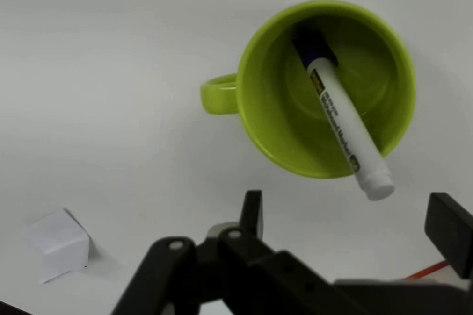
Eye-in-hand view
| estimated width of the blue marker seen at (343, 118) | 1.5 centimetres |
